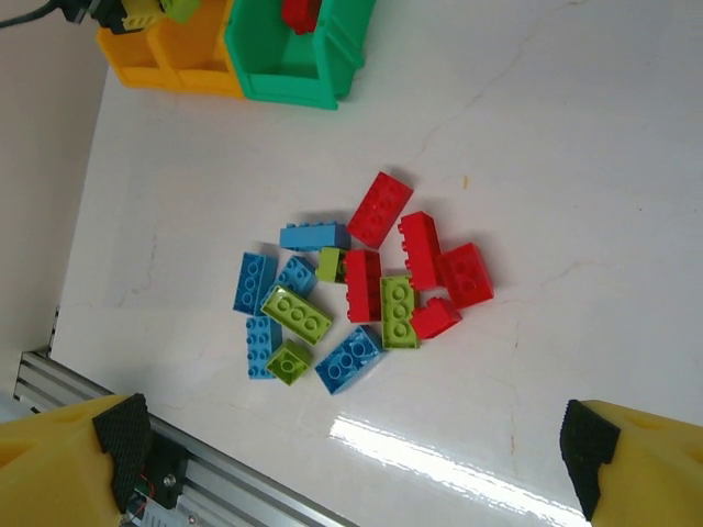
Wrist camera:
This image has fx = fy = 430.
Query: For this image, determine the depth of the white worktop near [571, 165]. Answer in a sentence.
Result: The camera is 33.3 cm from the white worktop near [571, 165].
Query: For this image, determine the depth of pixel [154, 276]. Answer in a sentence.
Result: The camera is 56.3 cm from pixel [154, 276].
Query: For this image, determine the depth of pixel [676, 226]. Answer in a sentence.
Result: The camera is 29.6 cm from pixel [676, 226].
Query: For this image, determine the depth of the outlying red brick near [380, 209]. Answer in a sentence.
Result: The camera is 39.0 cm from the outlying red brick near [380, 209].
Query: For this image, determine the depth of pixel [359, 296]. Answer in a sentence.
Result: The camera is 37.6 cm from pixel [359, 296].
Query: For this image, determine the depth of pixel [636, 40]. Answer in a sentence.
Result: The camera is 31.9 cm from pixel [636, 40].
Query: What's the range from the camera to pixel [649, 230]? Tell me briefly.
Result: Close to 30.3 cm.
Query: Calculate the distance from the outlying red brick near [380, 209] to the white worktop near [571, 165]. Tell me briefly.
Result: Approximately 15.8 cm.
